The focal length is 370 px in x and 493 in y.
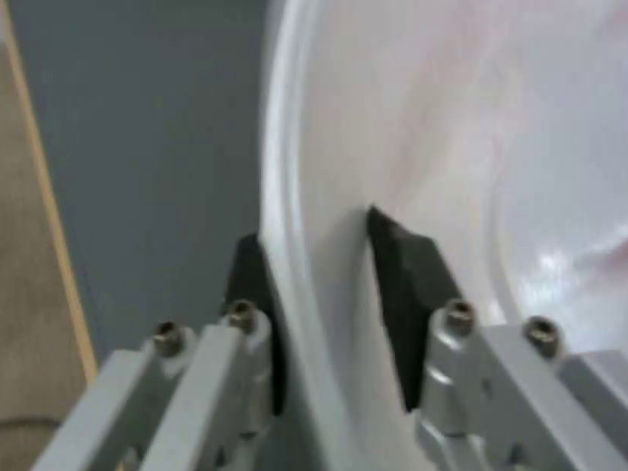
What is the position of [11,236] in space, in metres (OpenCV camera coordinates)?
(-0.764, 0.002, 0.894)

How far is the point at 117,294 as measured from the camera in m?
0.148

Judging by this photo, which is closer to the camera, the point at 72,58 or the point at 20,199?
the point at 72,58

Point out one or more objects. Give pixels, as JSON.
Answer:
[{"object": "bowl wall", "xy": [503, 151]}]

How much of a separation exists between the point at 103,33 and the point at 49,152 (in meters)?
0.069

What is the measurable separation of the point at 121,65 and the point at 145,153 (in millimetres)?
49

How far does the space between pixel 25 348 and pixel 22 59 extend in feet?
2.744

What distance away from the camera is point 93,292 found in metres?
0.146

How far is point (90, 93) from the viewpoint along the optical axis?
0.608 feet

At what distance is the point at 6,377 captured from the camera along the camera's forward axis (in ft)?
2.524

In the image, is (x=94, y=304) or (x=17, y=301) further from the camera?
(x=17, y=301)

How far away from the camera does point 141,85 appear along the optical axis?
0.197m

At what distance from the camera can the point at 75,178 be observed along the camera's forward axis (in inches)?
6.47

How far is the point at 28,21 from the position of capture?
193mm

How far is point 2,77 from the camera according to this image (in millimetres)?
1087

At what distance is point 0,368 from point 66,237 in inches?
34.44

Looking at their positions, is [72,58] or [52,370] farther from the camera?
[52,370]

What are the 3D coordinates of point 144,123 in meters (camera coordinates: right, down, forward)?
(-0.088, -0.044, 0.187)
